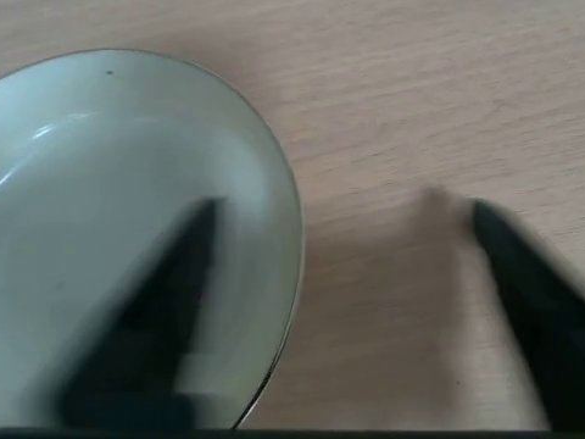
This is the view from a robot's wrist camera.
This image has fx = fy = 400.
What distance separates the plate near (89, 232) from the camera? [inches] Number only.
6.4
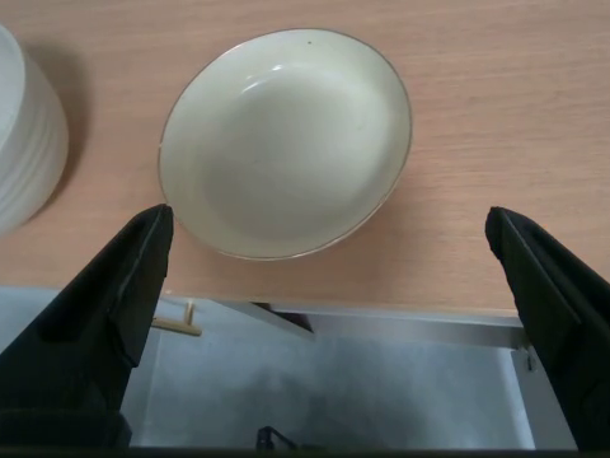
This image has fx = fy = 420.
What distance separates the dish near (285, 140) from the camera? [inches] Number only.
9.9
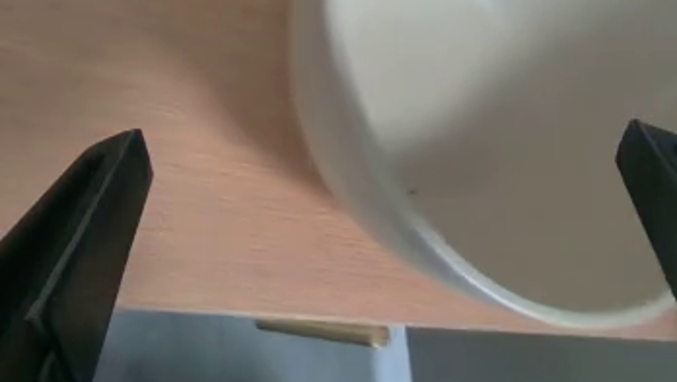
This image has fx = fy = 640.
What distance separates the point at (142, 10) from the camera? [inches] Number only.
6.6
